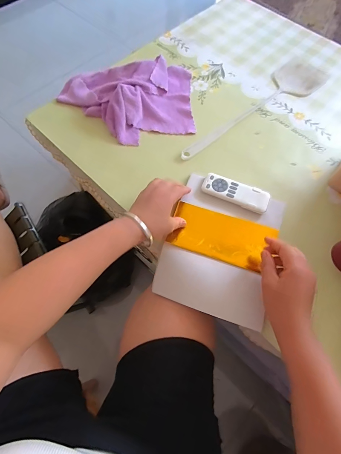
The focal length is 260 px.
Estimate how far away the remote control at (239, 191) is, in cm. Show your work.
Opposite edges: (203, 181), (268, 204)
Physical size across the view ≈ 13.1 cm
Size in the image = √((268 − 203)² + (204 − 181)²) = 69 px
Distance = focal length × physical size / size in the image = 260 × 13.1 / 69 = 49.4 cm
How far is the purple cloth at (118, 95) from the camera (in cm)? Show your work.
Opposite edges: (58, 102), (191, 75)
Physical size across the view ≈ 30.4 cm
Size in the image = √((191 − 58)² + (102 − 75)²) = 136 px
Distance = focal length × physical size / size in the image = 260 × 30.4 / 136 = 58.1 cm
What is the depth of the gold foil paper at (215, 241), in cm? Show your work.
Opposite edges: (176, 205), (277, 237)
Physical size across the view ≈ 18.9 cm
Size in the image = √((277 − 176)² + (237 − 205)²) = 106 px
Distance = focal length × physical size / size in the image = 260 × 18.9 / 106 = 46.4 cm
